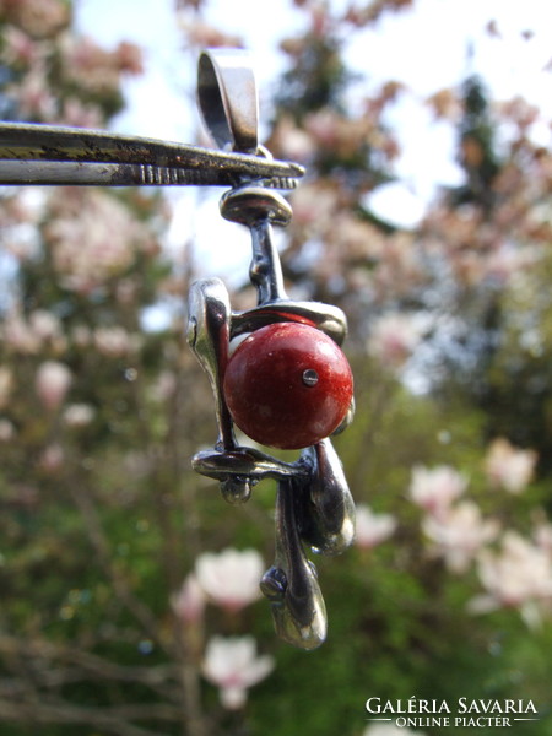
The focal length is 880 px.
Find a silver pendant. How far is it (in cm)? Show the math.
Position in the image: (212, 335)
Edge pixels: (217, 50), (306, 644)
Size in pixels = √((306 − 217)² + (644 − 50)²) = 601 px
Real size ≈ 5.6 cm
Distance from the camera = focal length × real size / size in pixels = 880 × 5.6 / 601 = 8.2 cm
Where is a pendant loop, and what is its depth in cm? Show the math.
Position in the image: (228, 98)
Edge pixels: (218, 49), (241, 152)
Size in pixels = √((241 − 218)² + (152 − 49)²) = 106 px
Real size ≈ 1.1 cm
Distance from the camera = focal length × real size / size in pixels = 880 × 1.1 / 106 = 9.1 cm
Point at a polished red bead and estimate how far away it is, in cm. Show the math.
Position in the image: (288, 385)
Edge pixels: (223, 383), (352, 389)
Size in pixels = √((352 − 223)² + (389 − 383)²) = 129 px
Real size ≈ 1.1 cm
Distance from the camera = focal length × real size / size in pixels = 880 × 1.1 / 129 = 7.5 cm
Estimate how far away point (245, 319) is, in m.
0.08
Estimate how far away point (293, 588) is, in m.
0.08
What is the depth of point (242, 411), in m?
0.08
